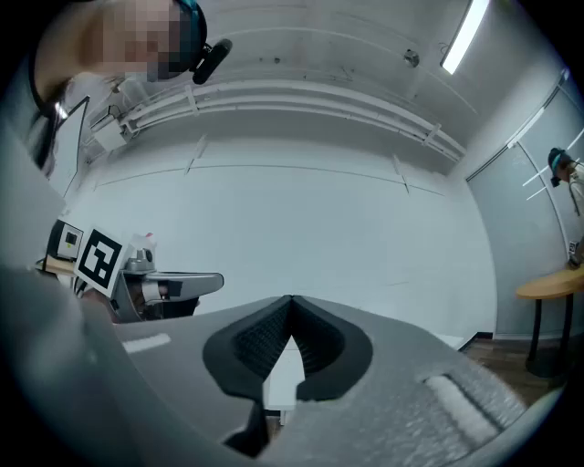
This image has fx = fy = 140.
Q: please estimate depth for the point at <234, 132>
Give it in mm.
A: 1437 millimetres
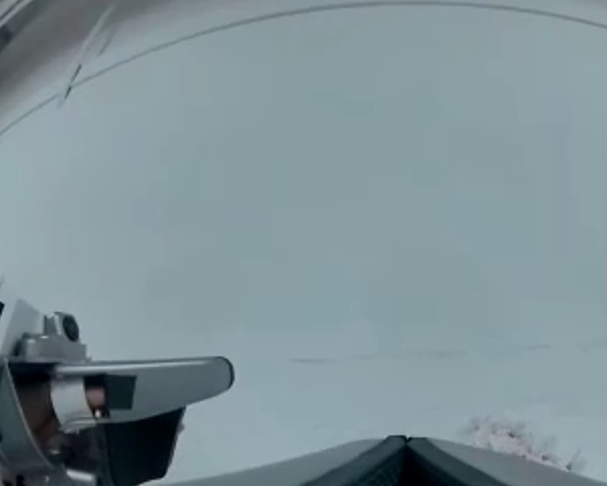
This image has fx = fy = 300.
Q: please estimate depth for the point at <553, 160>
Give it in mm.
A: 550 millimetres
